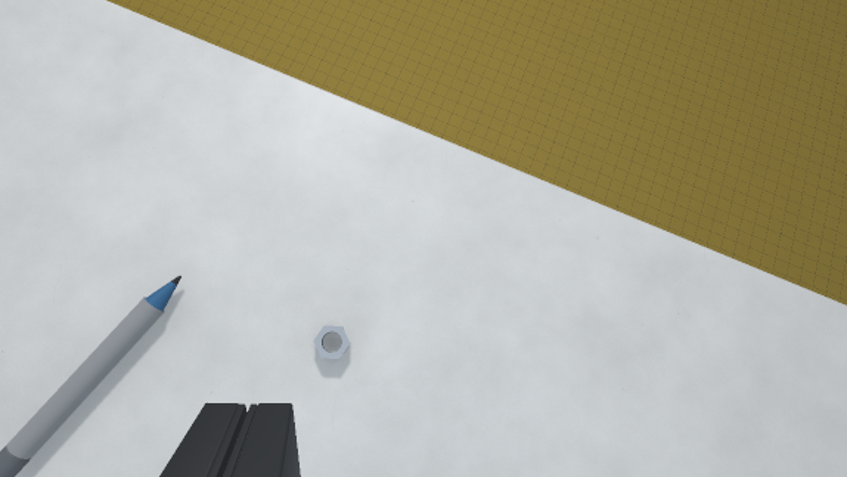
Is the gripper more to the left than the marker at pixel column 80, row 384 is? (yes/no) No.
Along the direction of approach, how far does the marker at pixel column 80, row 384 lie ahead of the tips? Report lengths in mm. 117
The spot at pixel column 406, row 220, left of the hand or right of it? right
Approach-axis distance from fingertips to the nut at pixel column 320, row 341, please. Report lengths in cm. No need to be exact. 14
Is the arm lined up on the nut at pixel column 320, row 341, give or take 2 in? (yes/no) No.
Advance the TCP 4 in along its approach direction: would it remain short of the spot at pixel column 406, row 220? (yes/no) Yes.
